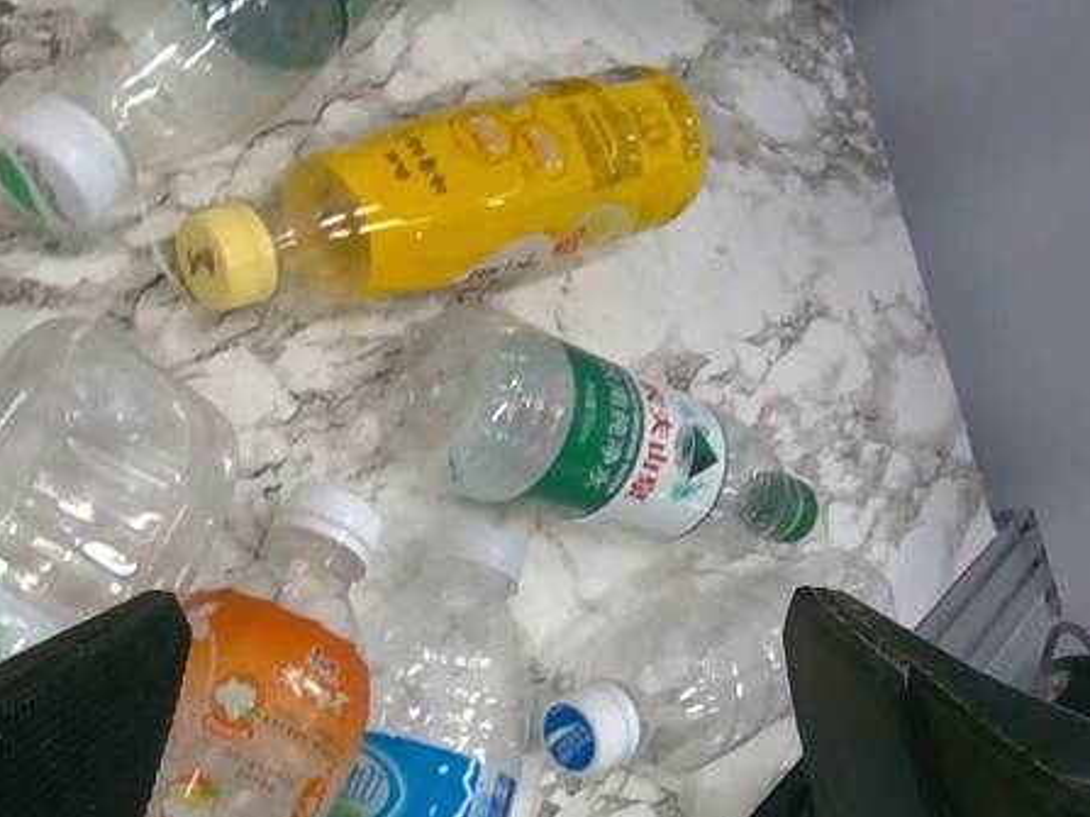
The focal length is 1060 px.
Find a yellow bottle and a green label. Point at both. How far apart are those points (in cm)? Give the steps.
Yellow bottle: pixel (505, 184), depth ≈ 35.8 cm
Green label: pixel (591, 467), depth ≈ 37.2 cm
Difference in the image plane ≈ 10.0 cm
Depth difference = 37.2 - 35.8 = 1.4 cm
Straight-line distance = √(difference in the image plane² + depth difference²) = √(10.0² + 1.4²) = 10.1 cm
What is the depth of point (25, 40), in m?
0.31
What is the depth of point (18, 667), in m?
0.11
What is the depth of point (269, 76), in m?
0.31
